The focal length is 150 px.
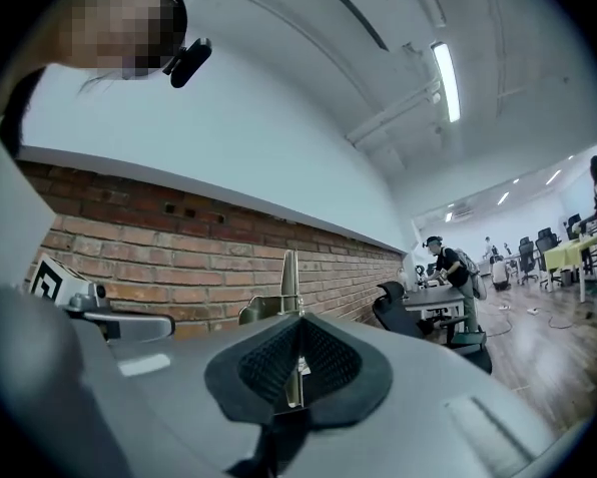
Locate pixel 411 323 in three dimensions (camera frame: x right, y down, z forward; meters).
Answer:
(0.927, 0.697, 0.984)

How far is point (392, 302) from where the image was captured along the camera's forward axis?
3.058 ft

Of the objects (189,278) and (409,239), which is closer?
(189,278)

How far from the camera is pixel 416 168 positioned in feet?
8.20

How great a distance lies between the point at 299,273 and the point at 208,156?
65.6 centimetres

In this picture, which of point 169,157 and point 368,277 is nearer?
point 169,157

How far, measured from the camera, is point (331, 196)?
0.95 metres

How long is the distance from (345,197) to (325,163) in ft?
0.97

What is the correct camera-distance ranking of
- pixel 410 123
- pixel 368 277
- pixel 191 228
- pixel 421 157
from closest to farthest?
pixel 191 228 < pixel 368 277 < pixel 410 123 < pixel 421 157

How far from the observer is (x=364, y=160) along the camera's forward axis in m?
2.02

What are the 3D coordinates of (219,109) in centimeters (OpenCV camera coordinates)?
(-37.2, -60.8, 54.1)

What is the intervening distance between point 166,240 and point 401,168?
12.476 feet

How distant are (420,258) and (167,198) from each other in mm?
5351

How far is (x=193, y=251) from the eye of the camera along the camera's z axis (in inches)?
18.84

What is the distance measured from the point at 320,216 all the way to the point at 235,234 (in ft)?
1.42

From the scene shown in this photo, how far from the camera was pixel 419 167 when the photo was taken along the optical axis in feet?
8.02

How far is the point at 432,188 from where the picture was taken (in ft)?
7.50

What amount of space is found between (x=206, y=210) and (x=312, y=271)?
609 millimetres

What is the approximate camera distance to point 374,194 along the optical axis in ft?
5.78

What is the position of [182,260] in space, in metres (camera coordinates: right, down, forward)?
(-0.394, 0.072, 0.445)

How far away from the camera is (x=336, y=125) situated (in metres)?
1.66

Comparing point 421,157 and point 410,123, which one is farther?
point 421,157

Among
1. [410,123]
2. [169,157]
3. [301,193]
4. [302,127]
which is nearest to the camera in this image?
[169,157]
